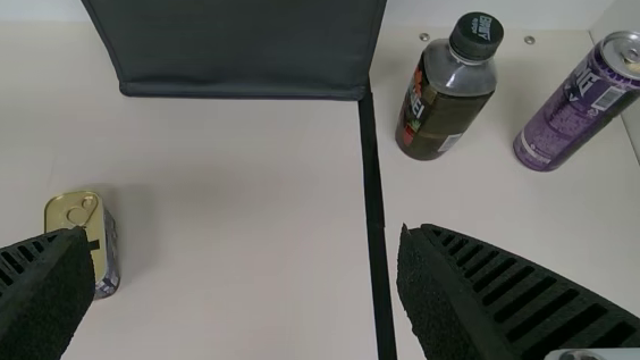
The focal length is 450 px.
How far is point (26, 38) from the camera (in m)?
0.58
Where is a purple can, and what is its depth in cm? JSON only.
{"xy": [578, 108], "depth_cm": 41.9}
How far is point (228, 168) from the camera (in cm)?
50.3
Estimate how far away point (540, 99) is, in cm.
56.1
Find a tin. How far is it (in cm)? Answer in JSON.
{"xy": [102, 218], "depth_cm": 42.9}
